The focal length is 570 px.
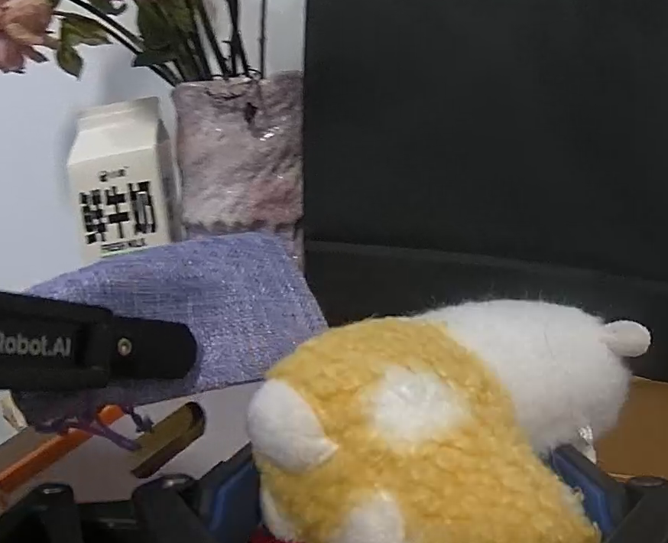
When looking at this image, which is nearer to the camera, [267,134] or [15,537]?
[15,537]

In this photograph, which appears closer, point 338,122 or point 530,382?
point 530,382

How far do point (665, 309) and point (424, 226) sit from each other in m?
0.148

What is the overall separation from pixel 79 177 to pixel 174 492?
35.7cm

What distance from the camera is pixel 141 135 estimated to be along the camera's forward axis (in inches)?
15.69

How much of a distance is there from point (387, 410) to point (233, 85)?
303 mm

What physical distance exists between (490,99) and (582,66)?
0.182 ft

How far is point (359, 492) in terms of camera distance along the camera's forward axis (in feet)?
0.307

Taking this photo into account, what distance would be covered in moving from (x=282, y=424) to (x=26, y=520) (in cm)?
5.1

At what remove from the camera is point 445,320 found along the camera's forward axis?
13.3cm

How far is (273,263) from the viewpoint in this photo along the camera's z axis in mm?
241

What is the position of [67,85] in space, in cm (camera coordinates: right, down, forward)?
(-34.0, -23.6, 63.5)

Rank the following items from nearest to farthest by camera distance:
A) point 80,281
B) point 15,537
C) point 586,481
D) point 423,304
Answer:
1. point 15,537
2. point 586,481
3. point 80,281
4. point 423,304

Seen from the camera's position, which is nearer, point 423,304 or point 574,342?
point 574,342

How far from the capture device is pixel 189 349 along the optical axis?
0.598ft

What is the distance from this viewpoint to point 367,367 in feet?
0.364

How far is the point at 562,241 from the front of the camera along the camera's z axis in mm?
293

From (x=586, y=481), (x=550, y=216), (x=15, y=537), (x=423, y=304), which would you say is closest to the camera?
(x=15, y=537)

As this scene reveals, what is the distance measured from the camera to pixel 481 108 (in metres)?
0.301

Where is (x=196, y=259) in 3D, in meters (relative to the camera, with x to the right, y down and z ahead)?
(-0.052, -0.005, 0.211)

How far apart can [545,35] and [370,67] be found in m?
0.106

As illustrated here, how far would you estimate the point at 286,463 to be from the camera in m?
0.103

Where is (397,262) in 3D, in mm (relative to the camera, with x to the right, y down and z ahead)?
(39, -5, 349)
